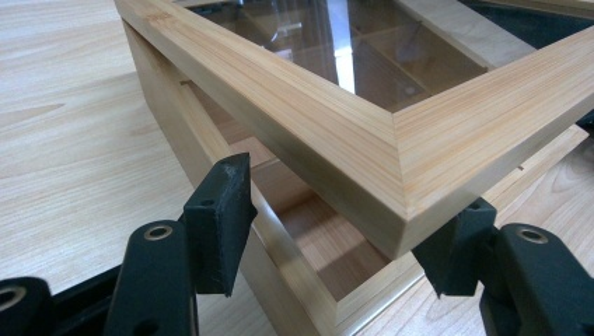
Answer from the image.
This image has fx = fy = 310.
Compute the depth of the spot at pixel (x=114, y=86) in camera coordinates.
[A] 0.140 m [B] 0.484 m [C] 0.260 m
C
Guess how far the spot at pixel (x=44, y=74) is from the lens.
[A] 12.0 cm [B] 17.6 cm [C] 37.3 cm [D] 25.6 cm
D
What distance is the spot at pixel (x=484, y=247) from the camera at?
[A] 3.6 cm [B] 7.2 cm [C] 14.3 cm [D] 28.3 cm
B
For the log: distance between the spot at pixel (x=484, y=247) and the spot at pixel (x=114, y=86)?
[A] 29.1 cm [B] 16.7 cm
A
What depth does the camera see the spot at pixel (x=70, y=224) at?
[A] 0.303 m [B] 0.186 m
B
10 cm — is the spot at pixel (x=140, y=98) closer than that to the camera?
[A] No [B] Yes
A
